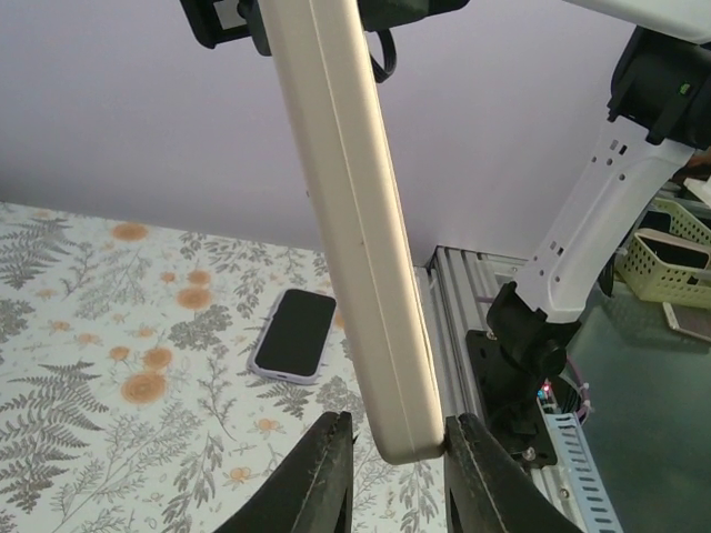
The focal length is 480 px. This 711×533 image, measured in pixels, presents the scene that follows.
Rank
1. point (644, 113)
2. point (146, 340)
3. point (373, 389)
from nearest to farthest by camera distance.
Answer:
point (373, 389), point (644, 113), point (146, 340)

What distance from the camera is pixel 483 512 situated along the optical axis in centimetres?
6.0

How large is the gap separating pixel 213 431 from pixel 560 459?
367 millimetres

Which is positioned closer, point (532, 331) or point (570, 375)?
point (532, 331)

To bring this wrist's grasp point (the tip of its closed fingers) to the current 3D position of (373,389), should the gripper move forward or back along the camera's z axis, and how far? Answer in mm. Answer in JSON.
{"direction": "back", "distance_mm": 19}

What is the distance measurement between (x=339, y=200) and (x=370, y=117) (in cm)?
1.2

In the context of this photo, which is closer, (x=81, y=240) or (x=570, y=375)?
(x=570, y=375)

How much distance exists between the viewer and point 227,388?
0.52 metres

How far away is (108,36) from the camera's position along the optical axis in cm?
64.4

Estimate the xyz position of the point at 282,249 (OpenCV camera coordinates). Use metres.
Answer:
(-0.109, -0.026, 0.745)

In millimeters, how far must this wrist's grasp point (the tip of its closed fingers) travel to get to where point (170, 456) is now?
420

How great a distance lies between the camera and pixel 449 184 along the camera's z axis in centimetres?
76.4

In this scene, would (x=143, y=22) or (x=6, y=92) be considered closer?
(x=143, y=22)

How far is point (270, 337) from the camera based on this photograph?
1.894 feet

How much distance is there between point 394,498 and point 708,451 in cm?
40.7

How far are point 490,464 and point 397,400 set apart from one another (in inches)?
0.67

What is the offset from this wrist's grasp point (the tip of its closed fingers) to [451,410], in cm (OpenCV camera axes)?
(10.3, 13.2, 45.4)

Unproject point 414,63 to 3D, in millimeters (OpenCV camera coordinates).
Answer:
(83, -280, 657)

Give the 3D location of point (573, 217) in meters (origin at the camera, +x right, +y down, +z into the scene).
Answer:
(0.205, -0.046, 0.436)

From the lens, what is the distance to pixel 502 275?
0.79 meters

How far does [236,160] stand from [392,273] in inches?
28.11

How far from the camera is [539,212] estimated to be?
79.5 centimetres

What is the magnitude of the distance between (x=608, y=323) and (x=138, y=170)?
0.77m

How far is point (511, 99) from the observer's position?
683 millimetres

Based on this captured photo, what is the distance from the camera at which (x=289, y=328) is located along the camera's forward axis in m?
0.60

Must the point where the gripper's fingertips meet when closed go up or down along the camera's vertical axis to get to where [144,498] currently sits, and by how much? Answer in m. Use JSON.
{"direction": "down", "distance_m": 0.161}

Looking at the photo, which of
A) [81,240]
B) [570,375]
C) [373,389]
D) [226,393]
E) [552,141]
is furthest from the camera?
[552,141]
